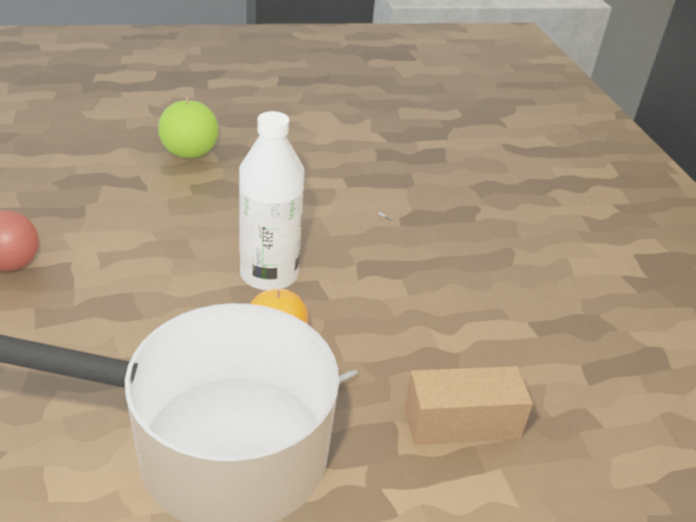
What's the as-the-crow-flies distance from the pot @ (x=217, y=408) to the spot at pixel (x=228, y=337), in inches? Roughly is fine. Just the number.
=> 3
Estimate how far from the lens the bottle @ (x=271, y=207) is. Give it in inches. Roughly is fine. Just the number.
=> 31
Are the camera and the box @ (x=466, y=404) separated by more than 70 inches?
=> no
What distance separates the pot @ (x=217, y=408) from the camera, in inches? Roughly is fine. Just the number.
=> 28
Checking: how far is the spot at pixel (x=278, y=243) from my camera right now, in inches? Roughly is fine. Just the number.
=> 32
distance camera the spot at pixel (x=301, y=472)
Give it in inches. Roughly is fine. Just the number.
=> 24
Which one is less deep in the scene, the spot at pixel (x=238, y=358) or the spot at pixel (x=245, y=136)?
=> spot at pixel (x=238, y=358)
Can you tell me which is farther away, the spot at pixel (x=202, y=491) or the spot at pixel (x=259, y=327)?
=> spot at pixel (x=259, y=327)
